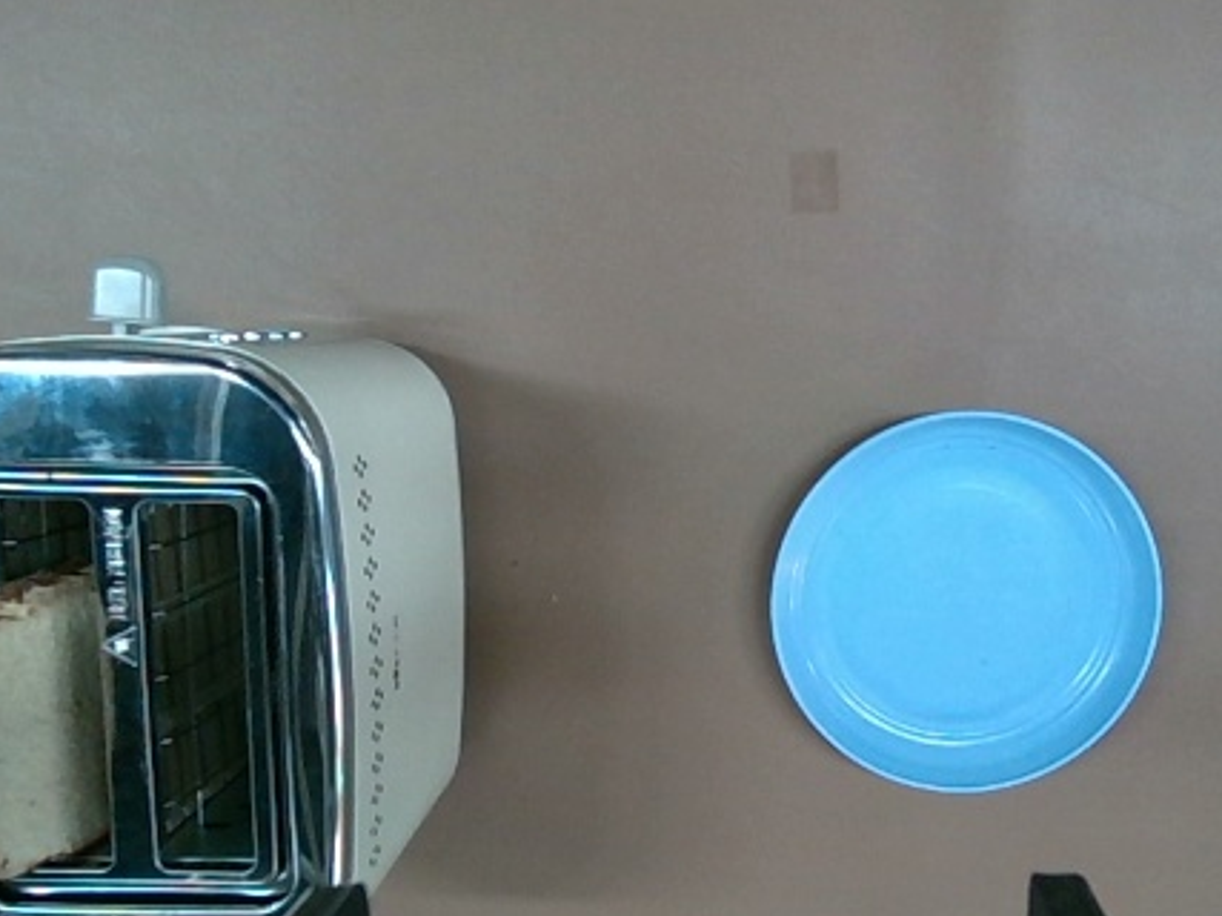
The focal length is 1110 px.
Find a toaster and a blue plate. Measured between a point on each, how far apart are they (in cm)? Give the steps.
Toaster: at (250, 485), depth ≈ 38.4 cm
Blue plate: at (971, 585), depth ≈ 57.6 cm
Offset across the image ≈ 28.8 cm
Depth offset = 57.6 - 38.4 = 19.2 cm
Distance = √(offset across the image² + depth offset²) = √(28.8² + 19.2²) = 34.6 cm
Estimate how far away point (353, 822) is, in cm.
41.5
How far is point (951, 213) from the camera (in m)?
0.555
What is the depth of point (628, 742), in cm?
59.1
